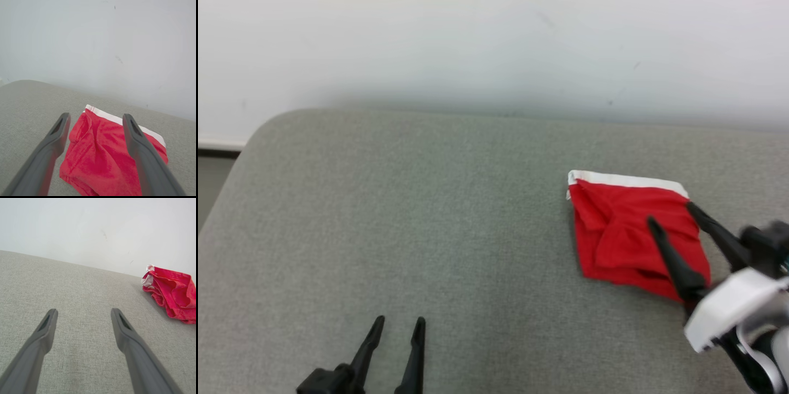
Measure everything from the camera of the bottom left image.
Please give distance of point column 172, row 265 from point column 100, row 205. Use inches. Looks like 17.5 in.
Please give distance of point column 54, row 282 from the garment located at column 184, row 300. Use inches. Looks like 10.0 in.
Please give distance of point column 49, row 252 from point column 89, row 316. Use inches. Looks like 17.0 in.
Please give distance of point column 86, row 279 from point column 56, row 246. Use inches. Looks like 11.8 in.
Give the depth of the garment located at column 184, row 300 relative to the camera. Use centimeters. Close to 26.6 cm.
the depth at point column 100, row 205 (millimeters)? That's 477 mm.
